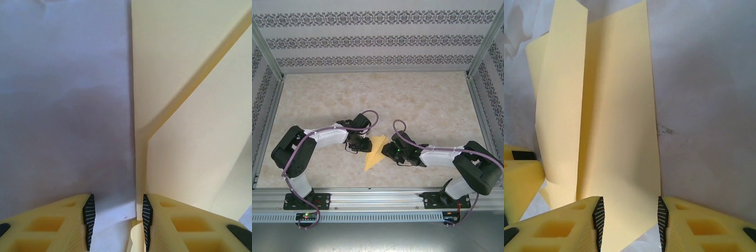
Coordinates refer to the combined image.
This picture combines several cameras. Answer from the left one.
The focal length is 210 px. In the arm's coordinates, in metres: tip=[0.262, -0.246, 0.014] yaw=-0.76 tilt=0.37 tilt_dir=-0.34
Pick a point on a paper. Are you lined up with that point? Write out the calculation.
Paper: pixel (204, 130)
Spot straight below the gripper: (116, 199)
Error right in the image ≈ 0.043 m
Error up in the image ≈ 0.030 m
Image right, in the arm's axes = (cos(yaw), sin(yaw)) = (cos(-0.76), sin(-0.76)) = (0.725, -0.689)
Image up, in the arm's axes = (-sin(yaw), cos(yaw)) = (0.689, 0.725)
Move = error right × image right + error up × image up = 0.043 × (0.725, -0.689) + 0.030 × (0.689, 0.725) = (0.052, -0.008) m
Target = tip + move = (0.262, -0.246) + (0.052, -0.008) = (0.314, -0.254) m
Length of the move = √(0.052² + (-0.008)²) = 0.053 m
Lined up (within 0.02 m)? 0.053 ≥ 0.02, so no
